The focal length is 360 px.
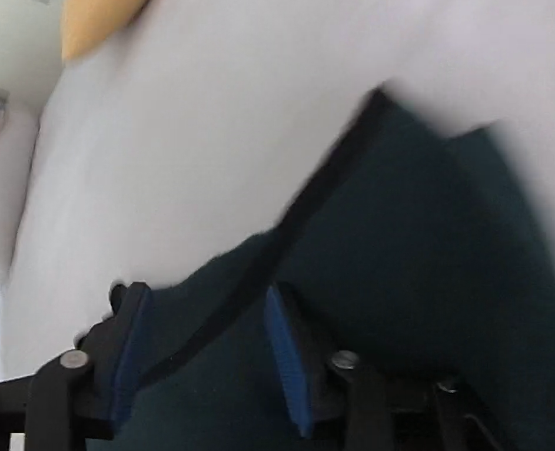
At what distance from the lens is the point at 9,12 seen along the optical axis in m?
1.29

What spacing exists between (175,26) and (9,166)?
38.94 inches

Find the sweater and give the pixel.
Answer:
[414,290]

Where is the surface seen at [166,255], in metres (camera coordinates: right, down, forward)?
(-0.069, 0.019, 0.219)

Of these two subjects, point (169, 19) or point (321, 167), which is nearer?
point (321, 167)

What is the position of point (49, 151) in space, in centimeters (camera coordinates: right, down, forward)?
(-57.8, -18.5, 78.0)

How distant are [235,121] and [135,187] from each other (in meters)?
0.13

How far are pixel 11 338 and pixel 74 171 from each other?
551 millimetres

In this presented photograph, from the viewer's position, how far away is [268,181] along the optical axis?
0.17 meters

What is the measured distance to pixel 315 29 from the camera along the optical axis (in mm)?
163

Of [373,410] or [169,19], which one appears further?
[169,19]

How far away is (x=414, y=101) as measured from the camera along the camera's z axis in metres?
0.12

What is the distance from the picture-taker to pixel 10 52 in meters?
1.46

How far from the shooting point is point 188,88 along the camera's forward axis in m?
0.25

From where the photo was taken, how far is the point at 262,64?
190 mm

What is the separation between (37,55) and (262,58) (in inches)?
82.30

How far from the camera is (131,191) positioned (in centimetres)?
28.7

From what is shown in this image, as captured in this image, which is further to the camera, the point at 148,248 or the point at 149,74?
the point at 149,74
